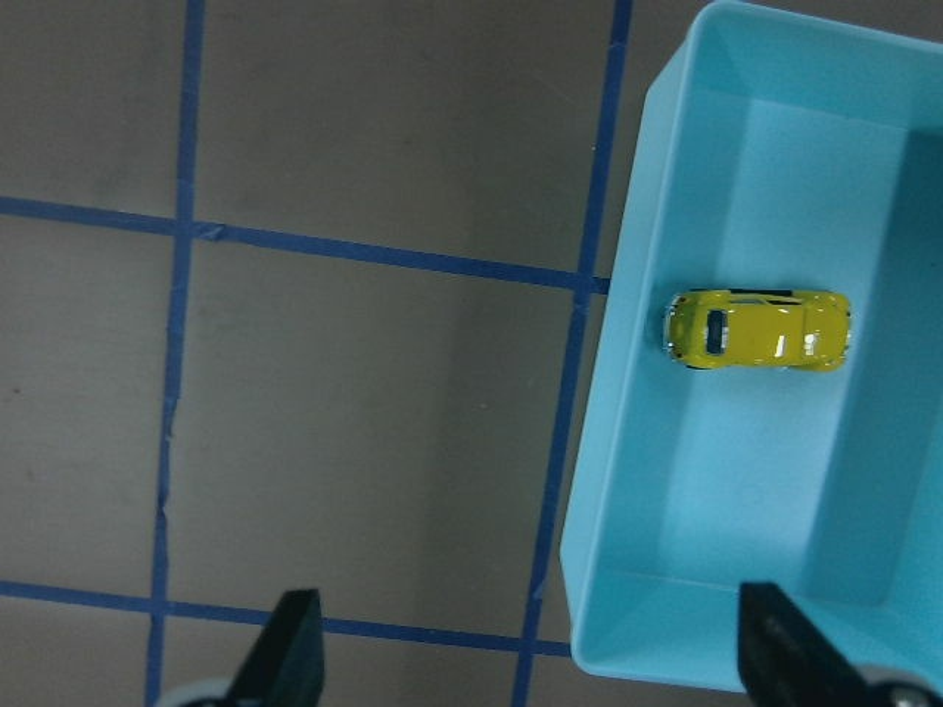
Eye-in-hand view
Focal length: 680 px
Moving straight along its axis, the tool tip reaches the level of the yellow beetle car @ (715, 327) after 0.23 m.
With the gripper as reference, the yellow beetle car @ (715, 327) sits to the right.
